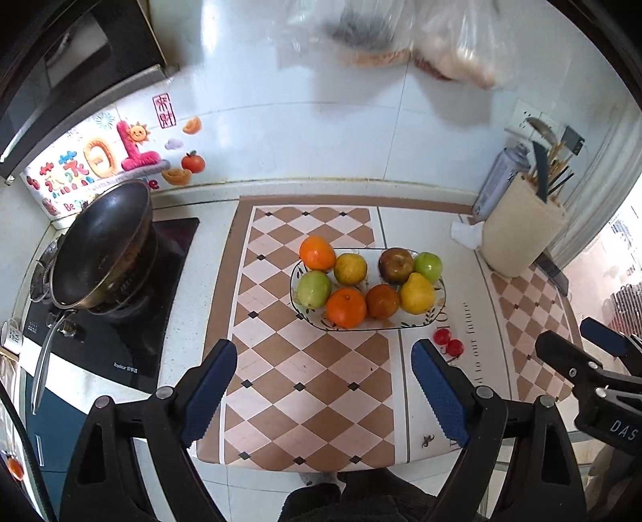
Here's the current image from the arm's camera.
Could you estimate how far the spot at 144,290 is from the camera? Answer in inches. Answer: about 15.9 in
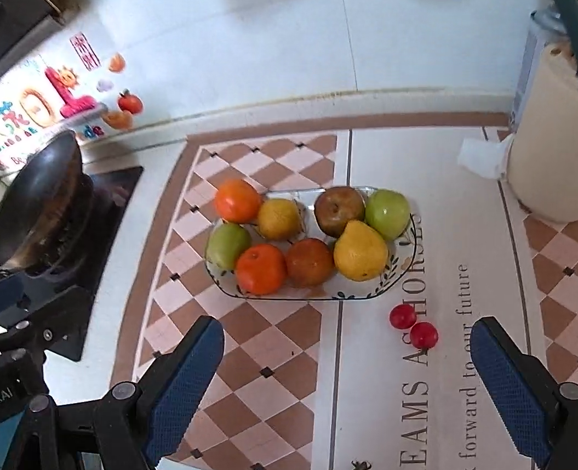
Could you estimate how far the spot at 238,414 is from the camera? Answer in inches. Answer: about 14.3 in
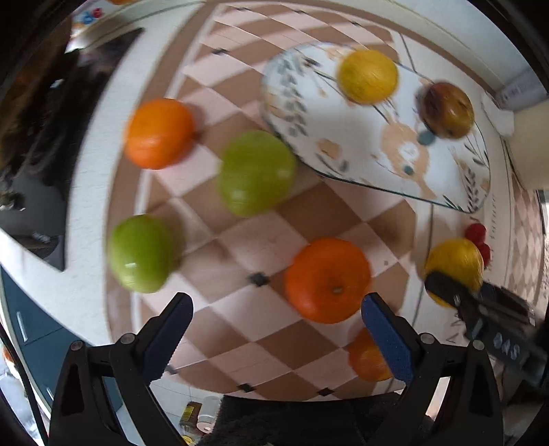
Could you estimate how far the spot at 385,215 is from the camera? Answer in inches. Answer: about 6.9 in
